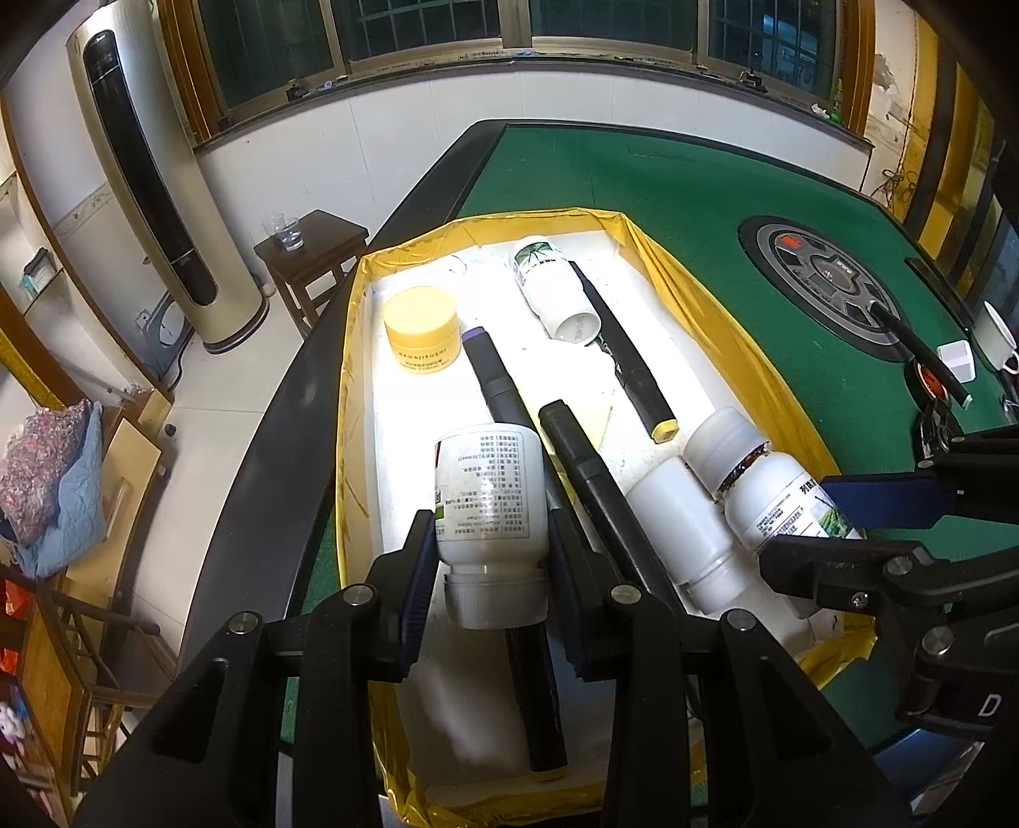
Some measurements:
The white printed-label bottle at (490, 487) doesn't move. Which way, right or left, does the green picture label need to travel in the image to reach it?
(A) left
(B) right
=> A
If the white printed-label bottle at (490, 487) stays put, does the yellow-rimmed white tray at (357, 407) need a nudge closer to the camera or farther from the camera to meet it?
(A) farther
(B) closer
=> B
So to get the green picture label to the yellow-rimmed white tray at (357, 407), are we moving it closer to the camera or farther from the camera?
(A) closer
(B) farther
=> B
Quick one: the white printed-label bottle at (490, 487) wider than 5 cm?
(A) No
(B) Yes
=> A
